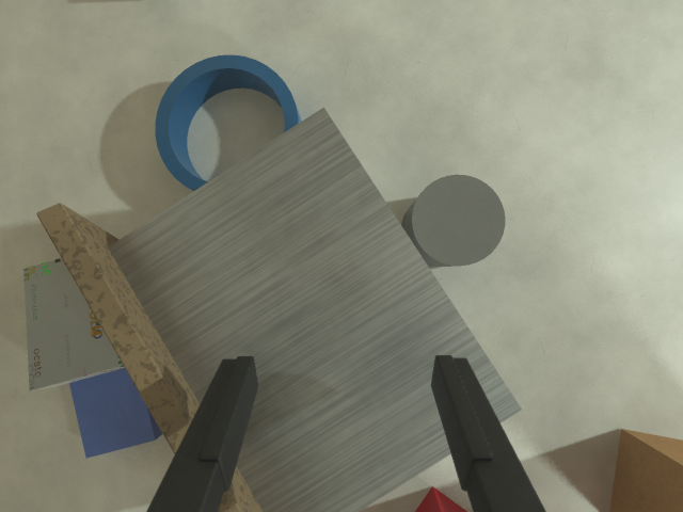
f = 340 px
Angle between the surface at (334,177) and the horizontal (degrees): 0 degrees
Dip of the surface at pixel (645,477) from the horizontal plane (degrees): 90 degrees
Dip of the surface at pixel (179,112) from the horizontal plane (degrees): 90 degrees
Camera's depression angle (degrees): 86 degrees
